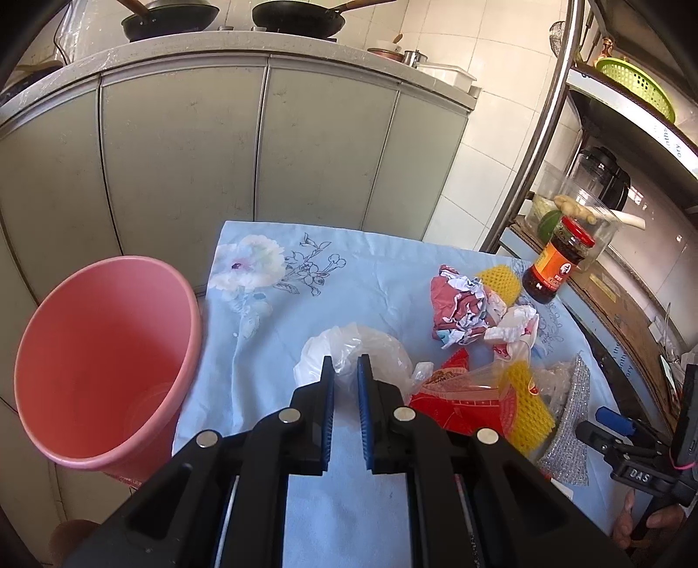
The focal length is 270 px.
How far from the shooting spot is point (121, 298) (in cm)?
23.3

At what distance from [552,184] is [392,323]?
1.485 feet

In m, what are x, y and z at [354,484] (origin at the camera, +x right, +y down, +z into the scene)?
(0.004, 0.121, 0.143)

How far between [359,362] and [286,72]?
66.4cm

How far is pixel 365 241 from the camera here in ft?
1.058

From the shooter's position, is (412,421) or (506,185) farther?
(506,185)

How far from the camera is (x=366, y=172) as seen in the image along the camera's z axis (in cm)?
79.3

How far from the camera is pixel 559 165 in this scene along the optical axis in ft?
1.911

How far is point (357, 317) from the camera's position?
9.75 inches

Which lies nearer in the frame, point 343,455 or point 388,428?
point 388,428

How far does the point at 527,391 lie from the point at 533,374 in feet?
0.074

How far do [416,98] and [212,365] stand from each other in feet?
2.909

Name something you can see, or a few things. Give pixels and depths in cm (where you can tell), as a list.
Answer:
- crumpled clear plastic bag (349,350)
- blue cloth (371,280): 28.6 cm

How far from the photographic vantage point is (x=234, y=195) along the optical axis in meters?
0.627

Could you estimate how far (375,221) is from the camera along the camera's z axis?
0.971 m

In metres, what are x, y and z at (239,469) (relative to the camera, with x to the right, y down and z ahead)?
(-0.031, 0.049, 0.061)

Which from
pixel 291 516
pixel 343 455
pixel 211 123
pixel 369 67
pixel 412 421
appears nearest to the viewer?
pixel 412 421

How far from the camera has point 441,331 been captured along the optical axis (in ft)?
0.724
